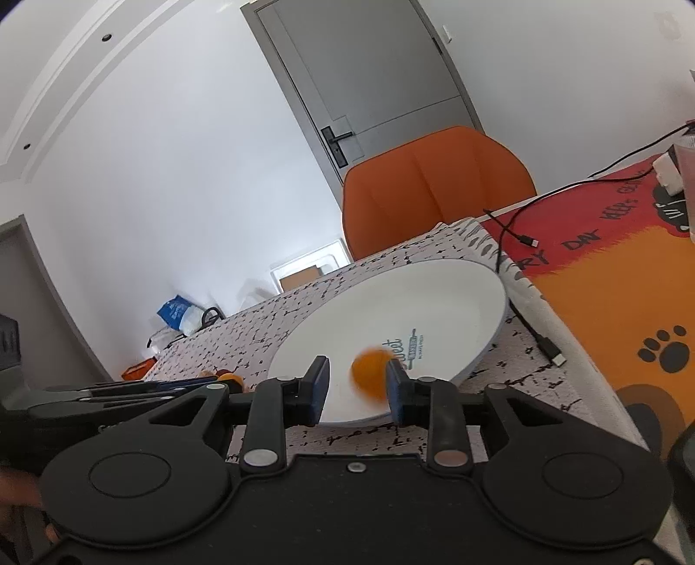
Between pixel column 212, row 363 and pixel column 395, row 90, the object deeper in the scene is pixel column 395, row 90.
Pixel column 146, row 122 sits 1.53m from the camera.
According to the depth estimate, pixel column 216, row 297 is 1.98m from the camera.
